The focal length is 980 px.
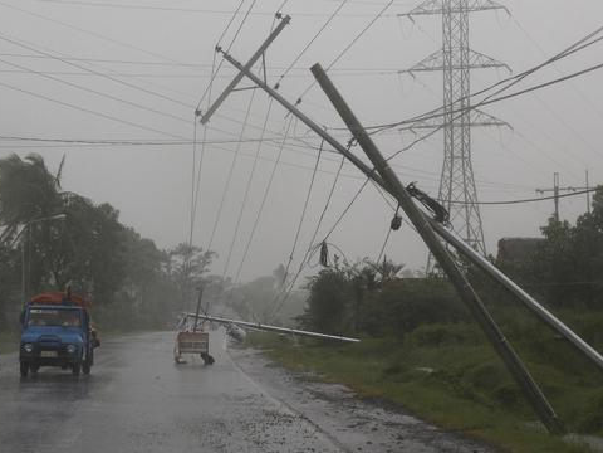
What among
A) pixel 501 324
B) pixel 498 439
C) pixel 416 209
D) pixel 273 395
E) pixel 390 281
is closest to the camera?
pixel 498 439

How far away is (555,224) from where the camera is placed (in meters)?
36.2

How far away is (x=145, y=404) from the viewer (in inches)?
757

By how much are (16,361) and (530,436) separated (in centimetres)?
2675

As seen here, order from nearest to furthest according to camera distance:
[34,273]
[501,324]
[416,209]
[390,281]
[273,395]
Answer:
[416,209] < [273,395] < [501,324] < [390,281] < [34,273]

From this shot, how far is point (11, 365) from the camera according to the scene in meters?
34.3

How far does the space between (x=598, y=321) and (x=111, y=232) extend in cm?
5332

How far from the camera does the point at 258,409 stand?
1900cm

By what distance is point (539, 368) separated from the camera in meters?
23.8

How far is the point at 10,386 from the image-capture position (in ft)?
75.6

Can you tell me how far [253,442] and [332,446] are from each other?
1115mm

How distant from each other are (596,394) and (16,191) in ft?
171

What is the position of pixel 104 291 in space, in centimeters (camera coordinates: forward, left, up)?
(7504, 1505, -495)

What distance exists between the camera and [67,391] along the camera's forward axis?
855 inches

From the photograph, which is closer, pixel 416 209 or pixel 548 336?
pixel 416 209

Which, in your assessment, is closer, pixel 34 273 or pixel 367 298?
pixel 367 298

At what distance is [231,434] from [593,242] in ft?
72.6

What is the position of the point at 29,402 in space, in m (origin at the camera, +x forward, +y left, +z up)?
(18.82, 5.23, -3.37)

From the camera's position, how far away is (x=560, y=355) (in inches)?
998

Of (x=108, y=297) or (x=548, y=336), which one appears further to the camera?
(x=108, y=297)

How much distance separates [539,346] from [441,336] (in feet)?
28.4

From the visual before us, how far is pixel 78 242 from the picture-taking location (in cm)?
7052

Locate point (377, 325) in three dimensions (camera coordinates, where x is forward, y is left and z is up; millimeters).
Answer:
(44324, -3416, -4436)
